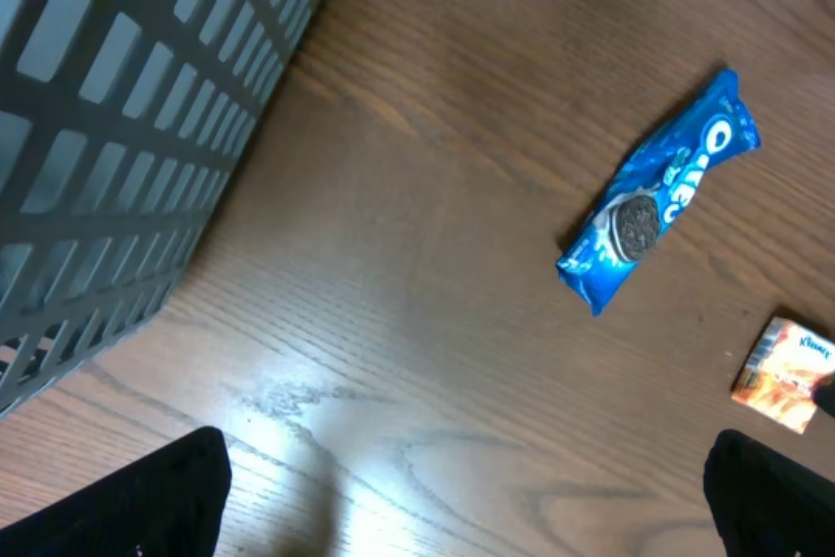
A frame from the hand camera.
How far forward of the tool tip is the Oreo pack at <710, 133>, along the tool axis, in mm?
276 mm

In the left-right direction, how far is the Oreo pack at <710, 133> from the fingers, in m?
right: 0.167 m

